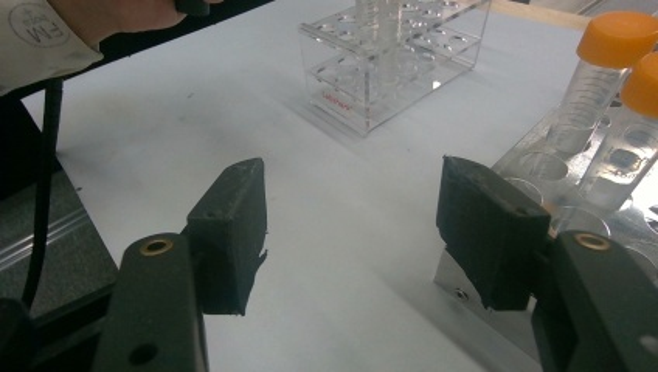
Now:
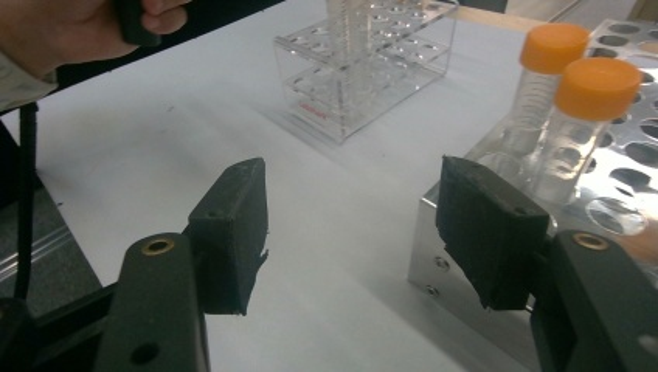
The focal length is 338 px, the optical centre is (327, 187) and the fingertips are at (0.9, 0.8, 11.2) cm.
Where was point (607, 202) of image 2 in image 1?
out of view
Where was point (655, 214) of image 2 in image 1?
out of view
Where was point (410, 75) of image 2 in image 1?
[438, 67]
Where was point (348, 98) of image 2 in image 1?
[374, 89]
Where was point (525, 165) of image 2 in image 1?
[572, 166]
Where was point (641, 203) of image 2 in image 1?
out of view
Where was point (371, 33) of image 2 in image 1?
[401, 22]
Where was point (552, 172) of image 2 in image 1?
[606, 176]
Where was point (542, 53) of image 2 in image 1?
[606, 44]
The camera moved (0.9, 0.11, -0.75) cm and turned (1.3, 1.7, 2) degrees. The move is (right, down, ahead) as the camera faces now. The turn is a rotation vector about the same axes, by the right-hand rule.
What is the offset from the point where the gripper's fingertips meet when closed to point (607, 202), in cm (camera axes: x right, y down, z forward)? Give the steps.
In image 1: out of view, so can't triangulate
Depth ≈ 13.6 cm
Right of the camera = (x − centre x) × depth / focal length = (607 − 327) × 13.6 / 338 = 11.3 cm
Down from the camera = (y − centre y) × depth / focal length = (202 − 187) × 13.6 / 338 = 0.6 cm
From the fingertips = (right, down, depth) − fingertips = (11.3, 0.6, 13.6) − (0.9, 0.8, 11.2) = (10.4, -0.2, 2.4) cm
Between the fingers? no
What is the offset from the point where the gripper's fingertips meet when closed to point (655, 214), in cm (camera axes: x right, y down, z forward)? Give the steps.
In image 1: out of view, so can't triangulate
Depth ≈ 13.0 cm
Right of the camera = (x − centre x) × depth / focal length = (655 − 327) × 13.0 / 338 = 12.6 cm
Down from the camera = (y − centre y) × depth / focal length = (214 − 187) × 13.0 / 338 = 1.0 cm
From the fingertips = (right, down, depth) − fingertips = (12.6, 1.0, 13.0) − (0.9, 0.8, 11.2) = (11.7, 0.2, 1.8) cm
Between the fingers? no
